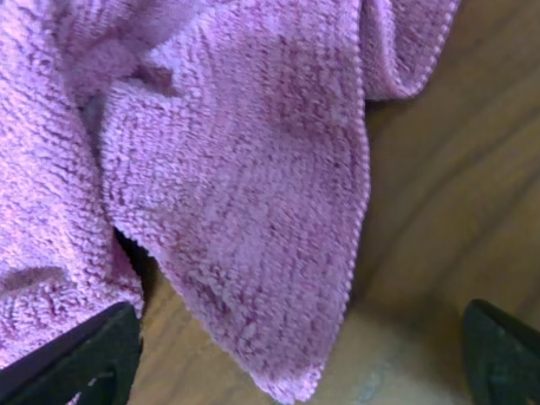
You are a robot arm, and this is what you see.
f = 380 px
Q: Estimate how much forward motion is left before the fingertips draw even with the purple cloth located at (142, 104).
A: Approximately 0.046 meters.
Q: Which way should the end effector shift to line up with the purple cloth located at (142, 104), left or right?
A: Left, no doubt.
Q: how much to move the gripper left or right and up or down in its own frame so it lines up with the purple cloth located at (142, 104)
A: The gripper should go 0.047 meters to the left and 0.046 meters up.
